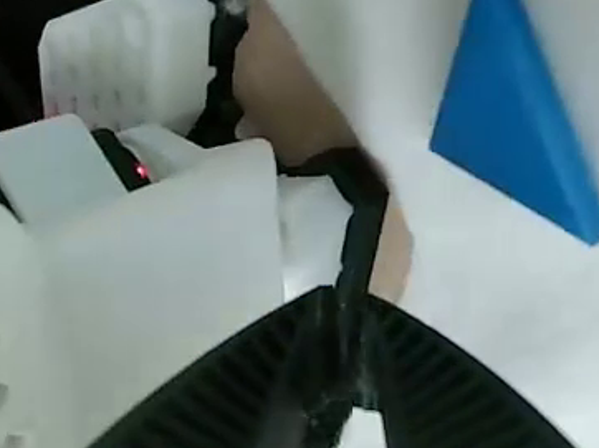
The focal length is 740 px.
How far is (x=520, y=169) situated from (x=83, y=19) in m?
0.12

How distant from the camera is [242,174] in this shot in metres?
0.16

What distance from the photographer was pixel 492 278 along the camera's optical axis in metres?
0.15

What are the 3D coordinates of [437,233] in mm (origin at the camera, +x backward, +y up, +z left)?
(-153, -2, -29)

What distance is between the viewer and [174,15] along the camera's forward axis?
168 millimetres

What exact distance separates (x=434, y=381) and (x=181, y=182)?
0.240 ft

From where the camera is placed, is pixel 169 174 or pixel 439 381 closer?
pixel 439 381

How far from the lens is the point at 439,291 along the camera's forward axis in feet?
0.52

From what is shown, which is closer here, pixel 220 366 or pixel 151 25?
pixel 220 366

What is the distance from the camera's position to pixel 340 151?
16.5 cm

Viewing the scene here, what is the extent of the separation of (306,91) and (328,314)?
0.212ft

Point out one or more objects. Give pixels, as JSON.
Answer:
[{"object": "black cable", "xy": [363, 197]}]

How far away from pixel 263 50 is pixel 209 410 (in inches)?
3.87

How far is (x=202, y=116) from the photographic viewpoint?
7.49 inches

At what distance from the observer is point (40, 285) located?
14.0cm

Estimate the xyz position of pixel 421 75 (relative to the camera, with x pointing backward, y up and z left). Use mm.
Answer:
(-143, 29, -24)

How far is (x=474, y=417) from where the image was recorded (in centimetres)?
9.6

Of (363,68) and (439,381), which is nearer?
(439,381)
